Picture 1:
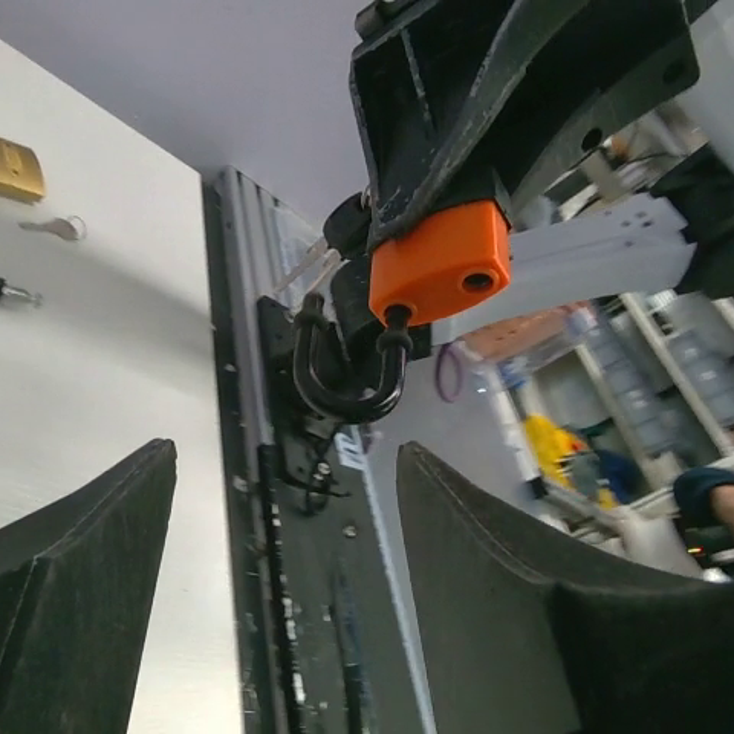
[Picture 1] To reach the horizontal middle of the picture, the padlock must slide right.
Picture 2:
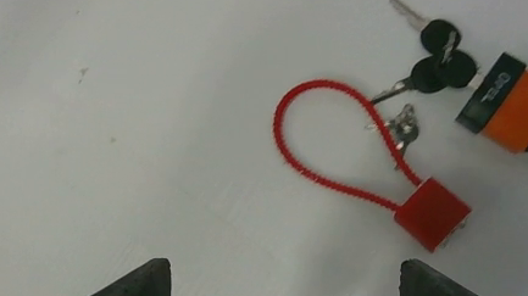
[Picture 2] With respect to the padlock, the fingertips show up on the left side of the frame.
